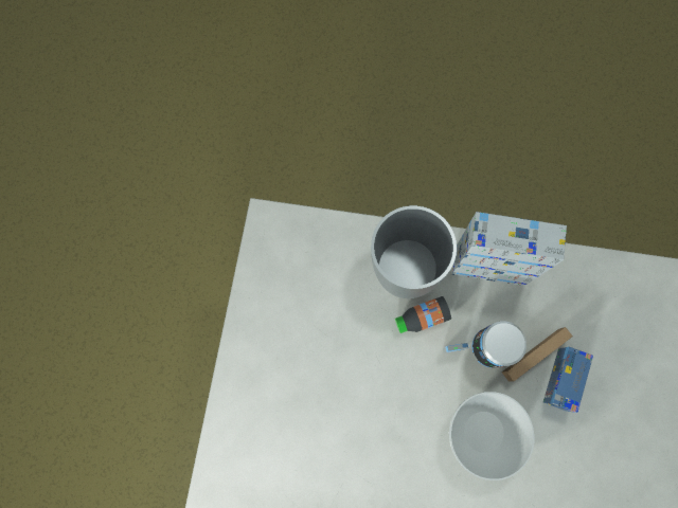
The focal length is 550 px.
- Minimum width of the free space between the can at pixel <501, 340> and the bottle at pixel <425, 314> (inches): 2.1 in
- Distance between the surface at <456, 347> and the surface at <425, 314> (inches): 3.1 in
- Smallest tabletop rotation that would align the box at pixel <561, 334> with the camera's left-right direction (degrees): 35°
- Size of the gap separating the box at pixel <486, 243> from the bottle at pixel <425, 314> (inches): 2.0 in
